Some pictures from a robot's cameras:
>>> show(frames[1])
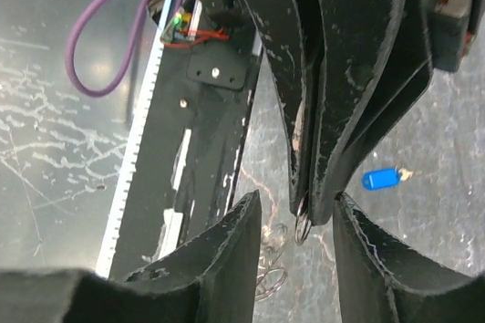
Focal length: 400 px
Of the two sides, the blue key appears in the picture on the right.
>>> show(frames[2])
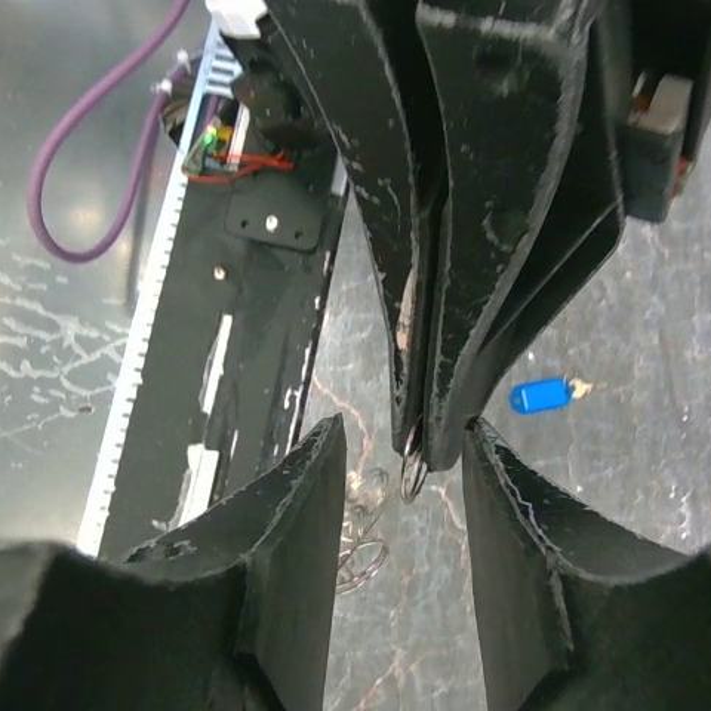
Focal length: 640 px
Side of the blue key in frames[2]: right.
